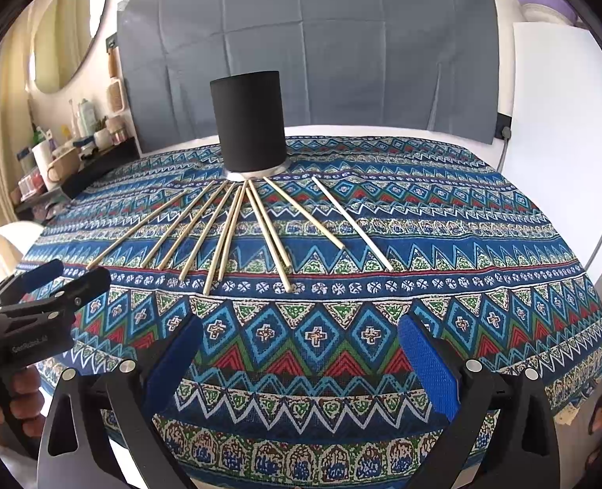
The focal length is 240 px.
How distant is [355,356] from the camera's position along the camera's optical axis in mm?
140

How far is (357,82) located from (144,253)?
2.007 feet

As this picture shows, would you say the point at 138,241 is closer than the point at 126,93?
Yes

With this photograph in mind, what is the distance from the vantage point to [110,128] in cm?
54.7

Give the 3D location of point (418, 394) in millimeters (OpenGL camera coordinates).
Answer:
(71, -90, -113)

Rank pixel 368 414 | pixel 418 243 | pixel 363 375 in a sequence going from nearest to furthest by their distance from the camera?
pixel 368 414 → pixel 363 375 → pixel 418 243

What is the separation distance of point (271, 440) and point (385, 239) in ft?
0.65

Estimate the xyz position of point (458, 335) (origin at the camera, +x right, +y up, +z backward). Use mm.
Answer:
(114, -65, -139)

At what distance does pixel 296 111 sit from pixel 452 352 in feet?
2.15

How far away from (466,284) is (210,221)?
0.895 ft

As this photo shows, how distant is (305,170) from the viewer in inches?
14.42

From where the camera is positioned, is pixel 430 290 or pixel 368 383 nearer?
pixel 368 383

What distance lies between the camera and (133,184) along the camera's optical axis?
0.42 metres

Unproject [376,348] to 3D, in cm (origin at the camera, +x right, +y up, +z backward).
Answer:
(4.9, -6.8, -14.3)

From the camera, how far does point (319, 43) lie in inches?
17.88

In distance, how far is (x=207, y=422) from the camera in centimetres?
10.5

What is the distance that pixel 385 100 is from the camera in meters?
0.54

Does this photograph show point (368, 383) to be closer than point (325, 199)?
Yes

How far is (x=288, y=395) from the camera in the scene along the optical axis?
12.1 centimetres

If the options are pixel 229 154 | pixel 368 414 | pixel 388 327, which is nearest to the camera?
pixel 368 414

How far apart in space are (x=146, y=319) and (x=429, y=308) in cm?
22.7

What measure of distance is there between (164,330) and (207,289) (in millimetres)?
51

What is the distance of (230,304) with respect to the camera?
17.8 centimetres
